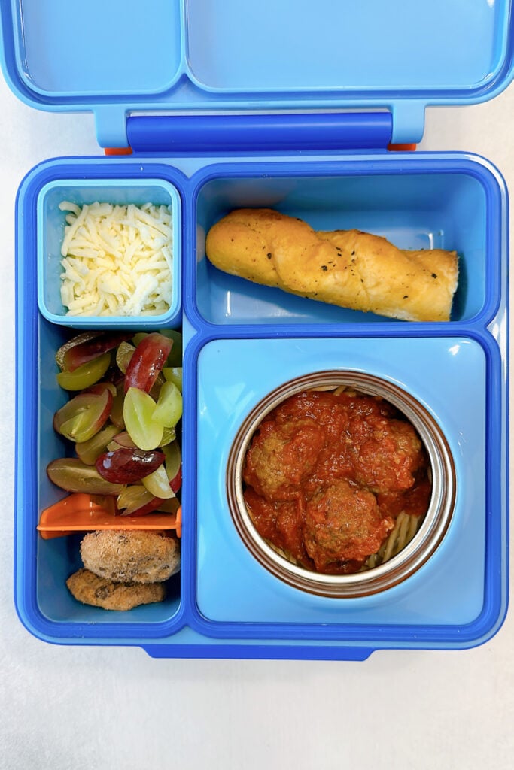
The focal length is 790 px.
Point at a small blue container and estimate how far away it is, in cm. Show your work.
Position in the image: (56, 239)
Edges: (97, 327), (101, 180)
Size in pixels = sqrt((101 - 97)^2 + (327 - 180)^2) = 147 px
Physical size: about 6.6 cm
Distance from the camera = focal length * physical size / size in pixels = 790 * 6.6 / 147 = 35.5 cm
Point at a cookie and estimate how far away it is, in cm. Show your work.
Position in the image: (131, 555)
Edges: (80, 551), (180, 559)
Size in pixels = sqrt((180 - 80)^2 + (559 - 551)^2) = 100 px
Physical size: about 4.4 cm
Distance from the camera = focal length * physical size / size in pixels = 790 * 4.4 / 100 = 34.8 cm
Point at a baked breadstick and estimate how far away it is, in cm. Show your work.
Position in the image: (335, 264)
Edges: (208, 234), (453, 294)
Size in pixels = sqrt((453 - 208)^2 + (294 - 234)^2) = 252 px
Physical size: about 11.7 cm
Distance from the camera = focal length * physical size / size in pixels = 790 * 11.7 / 252 = 36.7 cm
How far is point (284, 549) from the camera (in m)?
0.346
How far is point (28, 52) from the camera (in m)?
0.353
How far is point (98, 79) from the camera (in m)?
0.353
